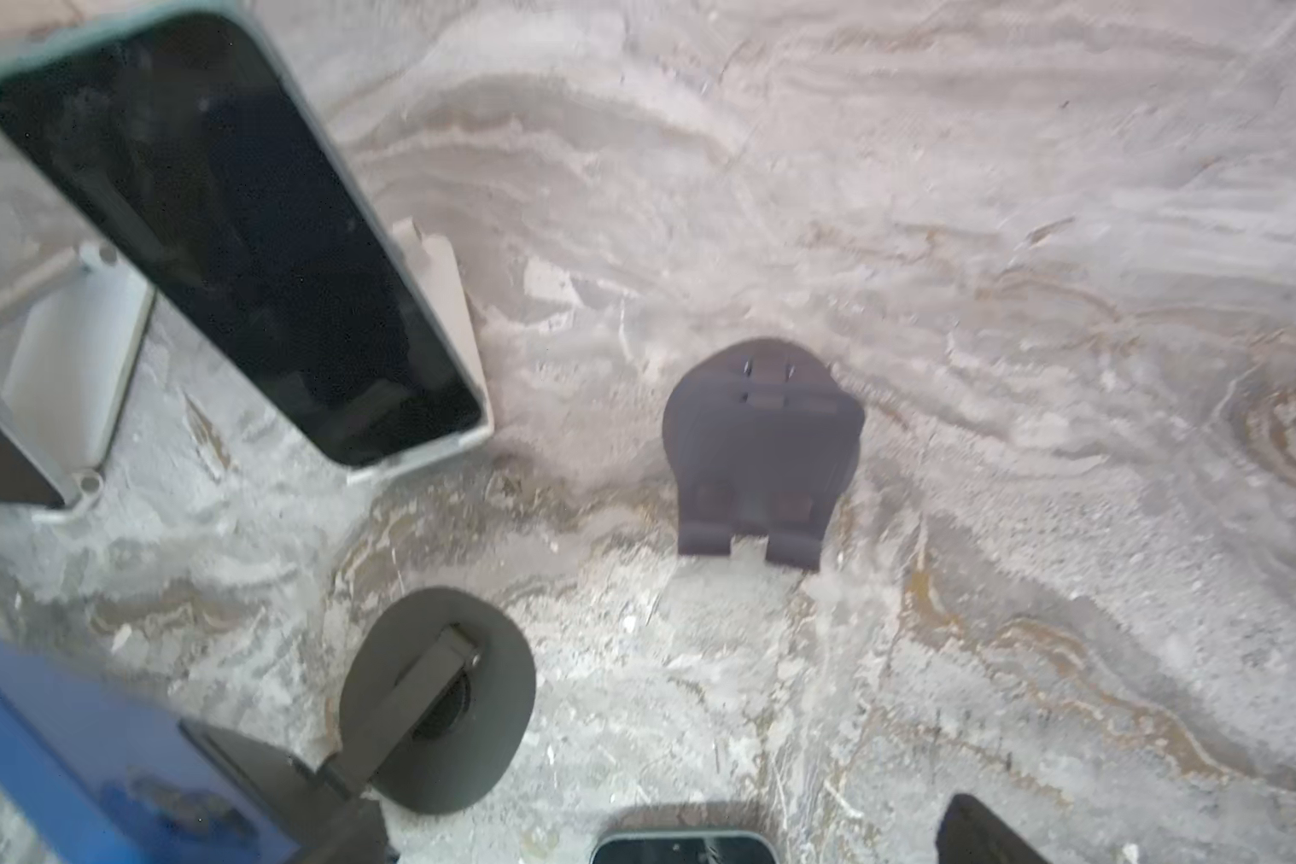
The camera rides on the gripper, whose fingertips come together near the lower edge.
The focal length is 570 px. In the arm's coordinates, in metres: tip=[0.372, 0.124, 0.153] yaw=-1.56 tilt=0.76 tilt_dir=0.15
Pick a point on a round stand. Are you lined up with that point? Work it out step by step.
Round stand: at (440, 770)
Spot straight below the gripper: (699, 739)
Gap right in the image ≈ -0.108 m
Gap up in the image ≈ -0.012 m
Image right, in the arm's axes = (cos(yaw), sin(yaw)) = (cos(-1.56), sin(-1.56)) = (0.011, -1.000)
Image up, in the arm's axes = (-sin(yaw), cos(yaw)) = (1.000, 0.011)
Move = gap right × image right + gap up × image up = -0.108 × (0.011, -1.000) + (-0.012) × (1.000, 0.011) = (-0.013, 0.108) m
Goal = tip + move = (0.372, 0.124) + (-0.013, 0.108) = (0.359, 0.232) m
Length of the move = √((-0.013)² + 0.108²) = 0.109 m
Lined up (within 0.02 m)? 0.109 ≥ 0.02, so no
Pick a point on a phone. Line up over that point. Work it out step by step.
Phone: at (150, 108)
Spot straight below the gripper: (699, 739)
Gap right in the image ≈ -0.131 m
Gap up in the image ≈ 0.156 m
Image right, in the arm's axes = (cos(yaw), sin(yaw)) = (cos(-1.56), sin(-1.56)) = (0.011, -1.000)
Image up, in the arm's axes = (-sin(yaw), cos(yaw)) = (1.000, 0.011)
Move = gap right × image right + gap up × image up = -0.131 × (0.011, -1.000) + 0.156 × (1.000, 0.011) = (0.155, 0.133) m
Goal = tip + move = (0.372, 0.124) + (0.155, 0.133) = (0.527, 0.257) m
Length of the move = √(0.155² + 0.133²) = 0.204 m
Lined up to begin with (within 0.02 m)? 0.204 ≥ 0.02, so no
